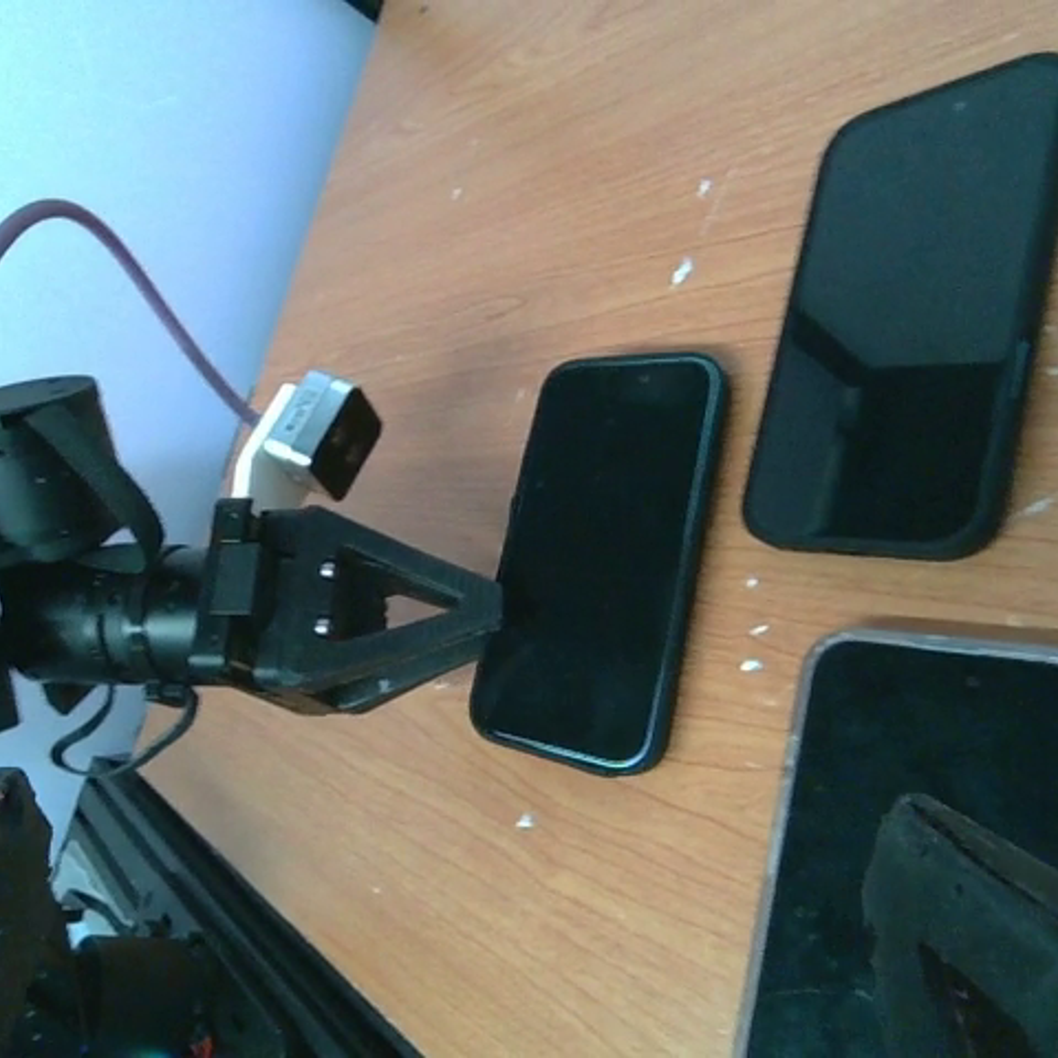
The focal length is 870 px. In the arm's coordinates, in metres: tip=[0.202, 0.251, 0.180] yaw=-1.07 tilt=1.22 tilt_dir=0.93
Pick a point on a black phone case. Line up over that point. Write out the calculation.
Black phone case: at (1045, 65)
Spot straight below the gripper: (1046, 928)
Error right in the picture ≈ 0.076 m
Error up in the picture ≈ 0.215 m
Picture right, in the arm's axes = (cos(yaw), sin(yaw)) = (cos(-1.07), sin(-1.07)) = (0.480, -0.877)
Picture up, in the arm's axes = (-sin(yaw), cos(yaw)) = (0.877, 0.480)
Move = error right × picture right + error up × picture up = 0.076 × (0.480, -0.877) + 0.215 × (0.877, 0.480) = (0.225, 0.037) m
New position = tip + move = (0.202, 0.251) + (0.225, 0.037) = (0.427, 0.288) m
Length of the move = √(0.225² + 0.037²) = 0.228 m
Lined up already (within 0.02 m)? 0.228 ≥ 0.02, so no
